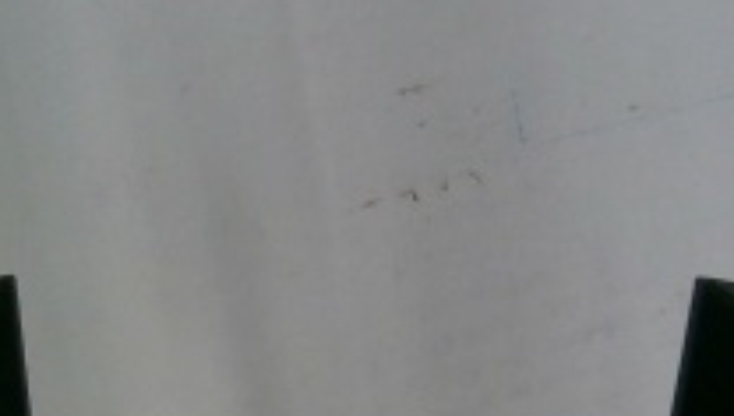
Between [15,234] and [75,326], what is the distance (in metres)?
0.03

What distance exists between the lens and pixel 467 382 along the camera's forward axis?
21.5cm

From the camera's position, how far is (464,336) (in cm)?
21.4

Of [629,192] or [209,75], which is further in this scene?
[629,192]

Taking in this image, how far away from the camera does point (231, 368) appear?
20.1 cm

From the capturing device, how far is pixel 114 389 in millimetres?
195

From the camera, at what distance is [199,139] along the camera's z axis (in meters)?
0.20

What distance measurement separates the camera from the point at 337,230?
0.673ft

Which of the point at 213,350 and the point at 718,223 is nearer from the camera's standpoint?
the point at 213,350

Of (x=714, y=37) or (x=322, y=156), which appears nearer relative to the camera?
(x=322, y=156)

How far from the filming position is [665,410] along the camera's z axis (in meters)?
0.23

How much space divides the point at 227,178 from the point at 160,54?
1.39 inches

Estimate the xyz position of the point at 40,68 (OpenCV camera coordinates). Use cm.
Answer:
(-8.2, -3.5, 18.7)

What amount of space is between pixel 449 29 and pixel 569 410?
11.1cm

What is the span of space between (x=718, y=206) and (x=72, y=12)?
7.16 inches

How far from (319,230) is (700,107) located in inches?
4.35

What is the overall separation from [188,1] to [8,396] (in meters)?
0.13

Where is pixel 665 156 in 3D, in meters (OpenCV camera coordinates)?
(0.081, -0.013, 0.223)

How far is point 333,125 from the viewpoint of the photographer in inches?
8.01

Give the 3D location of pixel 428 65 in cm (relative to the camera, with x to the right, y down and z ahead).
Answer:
(1.5, -3.7, 20.8)

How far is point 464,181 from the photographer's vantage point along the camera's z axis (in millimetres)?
212
